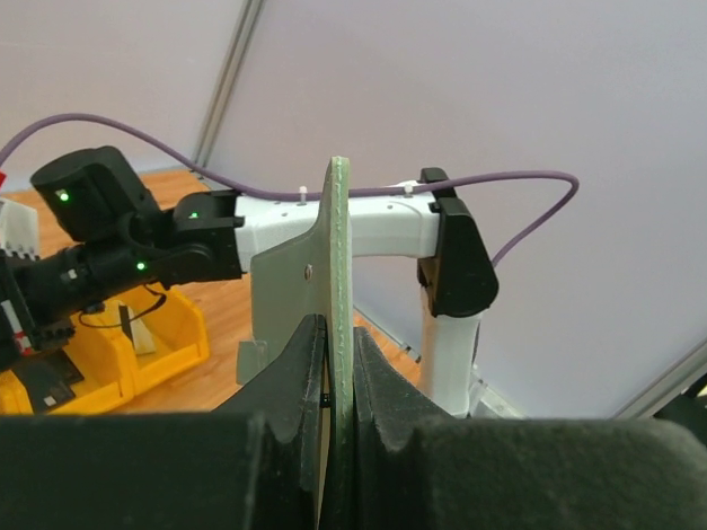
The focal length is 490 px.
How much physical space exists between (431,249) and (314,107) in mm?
639

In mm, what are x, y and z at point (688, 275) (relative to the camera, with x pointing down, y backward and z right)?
(17, -752, 515)

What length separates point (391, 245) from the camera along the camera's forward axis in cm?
43.6

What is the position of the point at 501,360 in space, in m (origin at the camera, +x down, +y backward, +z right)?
(0.184, -0.944, 0.285)

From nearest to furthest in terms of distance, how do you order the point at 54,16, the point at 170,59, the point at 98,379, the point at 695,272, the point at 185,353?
the point at 98,379 < the point at 185,353 < the point at 54,16 < the point at 695,272 < the point at 170,59

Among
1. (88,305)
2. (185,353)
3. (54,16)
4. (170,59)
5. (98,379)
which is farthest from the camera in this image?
(170,59)

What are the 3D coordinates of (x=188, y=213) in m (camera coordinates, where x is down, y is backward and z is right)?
(-0.045, -0.423, -0.144)

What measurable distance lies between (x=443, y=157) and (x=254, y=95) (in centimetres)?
43.9

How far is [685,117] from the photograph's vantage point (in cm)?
70.0

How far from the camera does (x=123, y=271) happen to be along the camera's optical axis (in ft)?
1.35

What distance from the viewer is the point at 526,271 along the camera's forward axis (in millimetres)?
870

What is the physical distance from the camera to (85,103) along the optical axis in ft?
2.66

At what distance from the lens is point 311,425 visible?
0.08 m

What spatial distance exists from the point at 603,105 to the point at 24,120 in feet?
2.94

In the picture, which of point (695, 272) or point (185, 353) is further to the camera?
point (695, 272)

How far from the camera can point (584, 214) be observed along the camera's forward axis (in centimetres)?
79.8

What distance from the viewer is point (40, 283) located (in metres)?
0.41

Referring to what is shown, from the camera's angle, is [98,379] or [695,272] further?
[695,272]

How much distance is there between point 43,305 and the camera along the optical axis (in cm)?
41.0

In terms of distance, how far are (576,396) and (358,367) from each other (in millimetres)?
914

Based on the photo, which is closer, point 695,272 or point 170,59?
point 695,272

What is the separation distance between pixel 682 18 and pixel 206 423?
86.2 cm

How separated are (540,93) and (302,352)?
2.603 feet
